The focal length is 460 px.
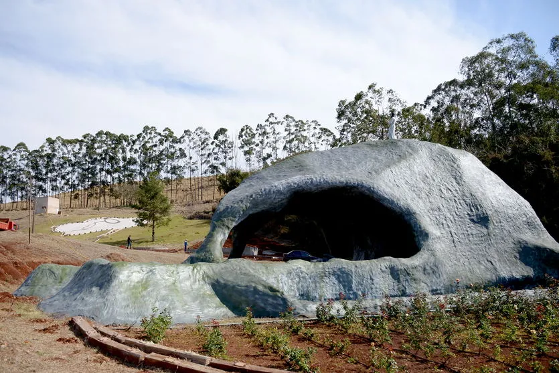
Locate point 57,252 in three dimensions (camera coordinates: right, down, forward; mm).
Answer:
(-9685, 2859, 19969)

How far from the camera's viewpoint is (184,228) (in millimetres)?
45125

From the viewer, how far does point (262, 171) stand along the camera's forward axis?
1232 centimetres

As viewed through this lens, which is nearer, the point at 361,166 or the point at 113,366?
the point at 113,366

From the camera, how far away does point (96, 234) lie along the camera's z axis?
4416 cm

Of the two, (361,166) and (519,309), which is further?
(361,166)

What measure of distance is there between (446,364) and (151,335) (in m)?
4.51

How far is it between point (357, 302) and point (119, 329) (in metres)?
4.72

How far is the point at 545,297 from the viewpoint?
10.5 meters

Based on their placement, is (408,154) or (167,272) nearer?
(167,272)

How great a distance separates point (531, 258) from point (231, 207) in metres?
8.12

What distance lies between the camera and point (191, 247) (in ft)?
111

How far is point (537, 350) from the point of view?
7.28 metres

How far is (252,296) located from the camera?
30.7 feet

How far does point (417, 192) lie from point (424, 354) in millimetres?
5927

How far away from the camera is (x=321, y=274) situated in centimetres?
1005

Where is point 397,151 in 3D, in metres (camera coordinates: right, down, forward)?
(3.42, -1.03, 13.24)

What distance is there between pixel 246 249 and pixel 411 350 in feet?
76.8

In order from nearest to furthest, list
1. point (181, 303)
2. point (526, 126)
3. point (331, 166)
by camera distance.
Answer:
point (181, 303), point (331, 166), point (526, 126)

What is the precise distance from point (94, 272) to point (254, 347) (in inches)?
154

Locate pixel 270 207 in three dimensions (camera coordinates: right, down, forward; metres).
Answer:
(-0.22, 0.54, 11.46)

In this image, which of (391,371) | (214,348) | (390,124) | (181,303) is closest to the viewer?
(391,371)

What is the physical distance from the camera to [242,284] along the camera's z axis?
941 cm
